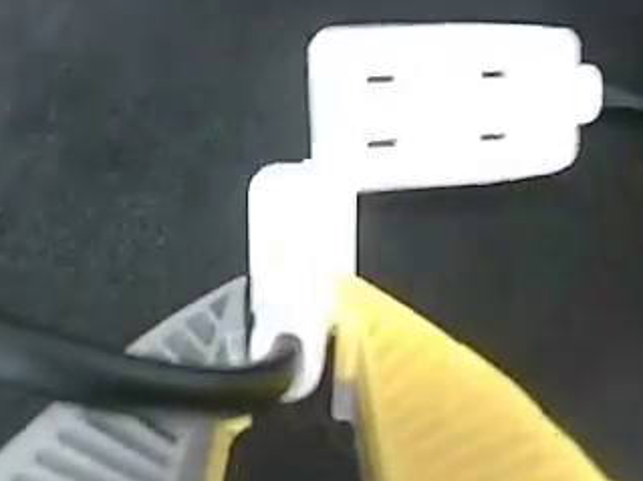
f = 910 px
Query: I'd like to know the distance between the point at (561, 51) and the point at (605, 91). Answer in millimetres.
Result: 29mm
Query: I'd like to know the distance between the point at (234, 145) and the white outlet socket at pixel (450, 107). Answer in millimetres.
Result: 45mm
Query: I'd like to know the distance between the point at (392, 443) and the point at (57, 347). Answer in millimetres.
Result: 36mm
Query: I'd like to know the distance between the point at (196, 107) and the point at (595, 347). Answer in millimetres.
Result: 108mm
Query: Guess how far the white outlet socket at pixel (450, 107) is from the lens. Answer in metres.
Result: 0.167m
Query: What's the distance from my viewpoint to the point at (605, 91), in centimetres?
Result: 19.5cm
